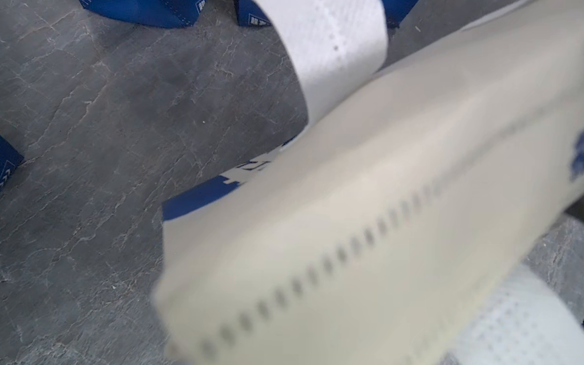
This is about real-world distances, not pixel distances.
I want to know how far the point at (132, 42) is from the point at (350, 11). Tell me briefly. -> About 31.7 cm, straight-line.
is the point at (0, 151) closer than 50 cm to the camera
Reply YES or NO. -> YES
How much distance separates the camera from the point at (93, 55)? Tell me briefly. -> Looks like 30.9 cm.
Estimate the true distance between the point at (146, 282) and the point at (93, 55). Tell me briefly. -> Looks like 21.0 cm.
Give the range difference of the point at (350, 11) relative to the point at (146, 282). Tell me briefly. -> -19.3 cm, approximately.
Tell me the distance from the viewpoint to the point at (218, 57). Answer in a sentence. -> I'd say 33.5 cm.
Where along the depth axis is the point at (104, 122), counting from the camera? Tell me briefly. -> 29.4 cm from the camera.
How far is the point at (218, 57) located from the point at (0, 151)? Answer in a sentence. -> My estimate is 19.9 cm.
